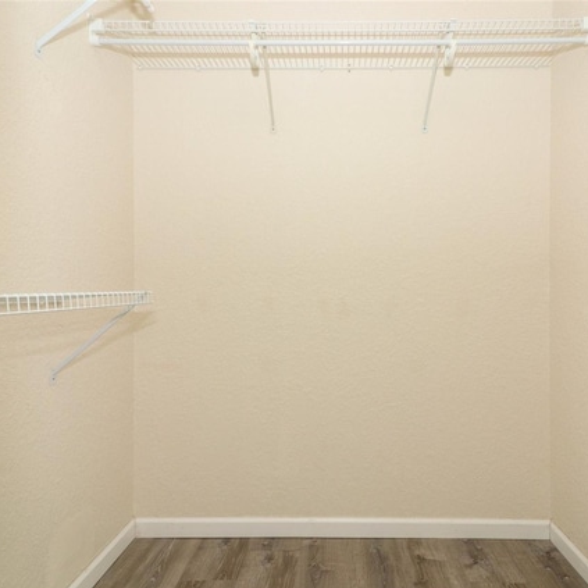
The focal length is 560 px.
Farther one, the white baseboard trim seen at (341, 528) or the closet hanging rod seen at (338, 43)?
Depth comparison of the white baseboard trim seen at (341, 528) and the closet hanging rod seen at (338, 43): the farther is the white baseboard trim.
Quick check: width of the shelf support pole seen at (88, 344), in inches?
The width across the shelf support pole seen at (88, 344) works out to 0.8 inches.
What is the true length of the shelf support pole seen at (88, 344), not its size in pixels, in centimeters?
The true length of the shelf support pole seen at (88, 344), not its pixel size, is 31.7 centimeters.
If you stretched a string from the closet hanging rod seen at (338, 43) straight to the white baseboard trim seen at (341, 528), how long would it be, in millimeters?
A straight line from the closet hanging rod seen at (338, 43) to the white baseboard trim seen at (341, 528) would be 1619 millimeters long.
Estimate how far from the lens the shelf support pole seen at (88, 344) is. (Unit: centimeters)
In camera coordinates, the shelf support pole seen at (88, 344) has a depth of 159.6 centimeters.
